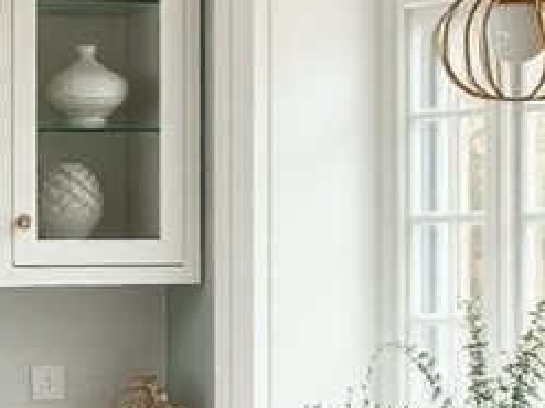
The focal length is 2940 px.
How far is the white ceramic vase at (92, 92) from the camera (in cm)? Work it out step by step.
Edge pixels: (109, 67), (62, 119)
Physical size: about 16.3 cm
Size in the image = sqrt((109 - 62)^2 + (119 - 67)^2) = 70 px
Depth = focal length * physical size / size in the image = 2940 * 16.3 / 70 = 684.6 cm
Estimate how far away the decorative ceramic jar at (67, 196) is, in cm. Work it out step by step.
Edge pixels: (69, 161), (69, 240)
Physical size: about 18.4 cm
Size in the image = 240 - 161 = 79 px
Depth = focal length * physical size / size in the image = 2940 * 18.4 / 79 = 684.8 cm
